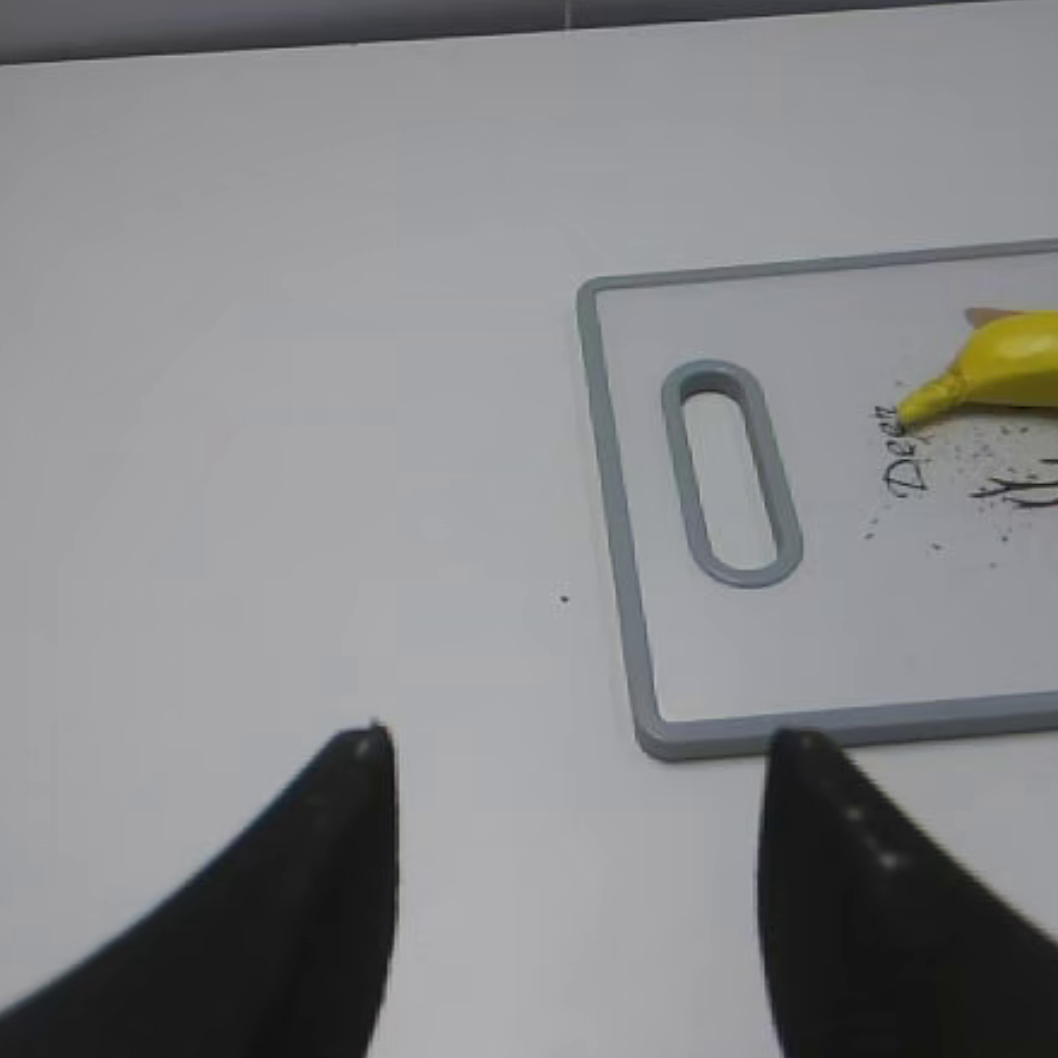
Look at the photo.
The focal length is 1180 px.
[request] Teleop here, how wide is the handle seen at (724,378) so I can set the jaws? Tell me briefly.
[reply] Looks like 3.9cm.
